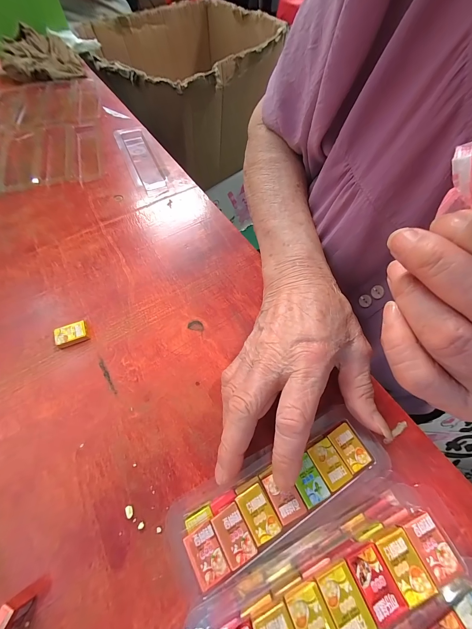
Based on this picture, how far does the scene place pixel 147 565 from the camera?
0.152 meters

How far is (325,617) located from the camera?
113mm

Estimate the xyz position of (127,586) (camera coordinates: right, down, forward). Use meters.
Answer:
(-0.065, 0.162, 0.148)

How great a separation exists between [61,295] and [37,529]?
0.180 m

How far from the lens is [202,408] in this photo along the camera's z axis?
19.5 cm

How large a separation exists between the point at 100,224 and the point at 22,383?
17.9 cm

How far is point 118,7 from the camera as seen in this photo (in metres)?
0.854

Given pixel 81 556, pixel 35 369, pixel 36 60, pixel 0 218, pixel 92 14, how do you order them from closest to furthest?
pixel 81 556 < pixel 35 369 < pixel 0 218 < pixel 36 60 < pixel 92 14

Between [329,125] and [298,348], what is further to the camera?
[329,125]

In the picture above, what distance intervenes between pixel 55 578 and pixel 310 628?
0.480ft

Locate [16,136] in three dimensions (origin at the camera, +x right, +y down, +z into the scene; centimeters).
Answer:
(-31.3, -25.3, 35.5)

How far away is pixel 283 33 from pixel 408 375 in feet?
3.231

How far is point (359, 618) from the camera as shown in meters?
0.112

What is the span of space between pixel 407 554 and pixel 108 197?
1.307 ft

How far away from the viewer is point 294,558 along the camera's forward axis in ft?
0.463

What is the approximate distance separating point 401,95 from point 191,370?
23.7 cm

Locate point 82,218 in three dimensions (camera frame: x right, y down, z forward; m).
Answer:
(-0.178, -0.111, 0.288)

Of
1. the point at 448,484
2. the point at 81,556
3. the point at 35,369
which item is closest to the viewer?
the point at 81,556

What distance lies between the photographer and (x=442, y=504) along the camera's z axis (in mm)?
168

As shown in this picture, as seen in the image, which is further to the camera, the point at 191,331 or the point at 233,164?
the point at 233,164

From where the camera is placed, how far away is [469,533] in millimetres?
161

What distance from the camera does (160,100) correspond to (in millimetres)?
577

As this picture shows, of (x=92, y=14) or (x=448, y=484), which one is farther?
(x=92, y=14)
